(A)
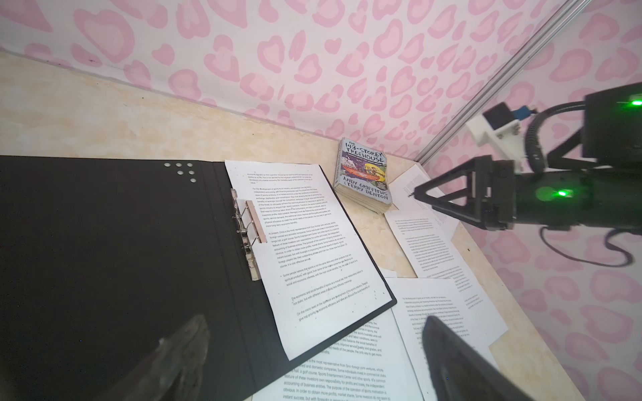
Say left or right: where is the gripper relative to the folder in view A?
Right
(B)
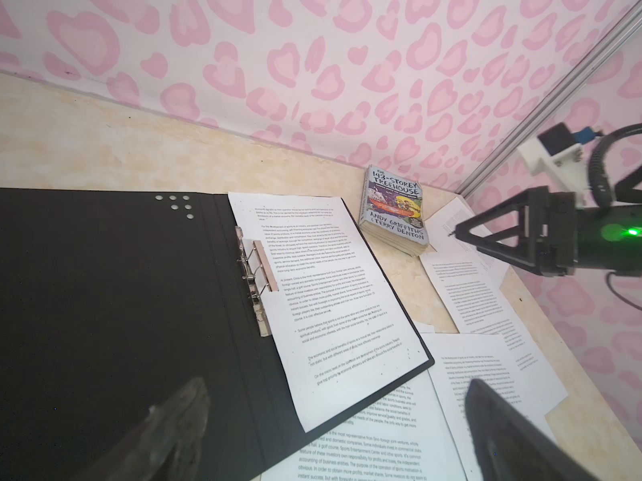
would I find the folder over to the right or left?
Left
